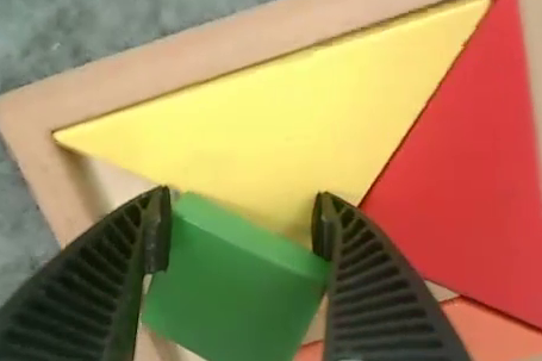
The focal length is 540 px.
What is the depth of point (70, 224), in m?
0.122
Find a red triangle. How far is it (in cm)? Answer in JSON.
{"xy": [468, 182], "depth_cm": 12.5}
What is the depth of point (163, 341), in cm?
13.8
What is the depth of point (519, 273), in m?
0.134
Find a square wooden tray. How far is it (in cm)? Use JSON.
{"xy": [290, 20], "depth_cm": 11.3}
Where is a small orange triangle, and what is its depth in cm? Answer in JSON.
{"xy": [480, 333], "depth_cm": 14.0}
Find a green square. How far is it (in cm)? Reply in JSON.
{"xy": [237, 296], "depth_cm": 11.5}
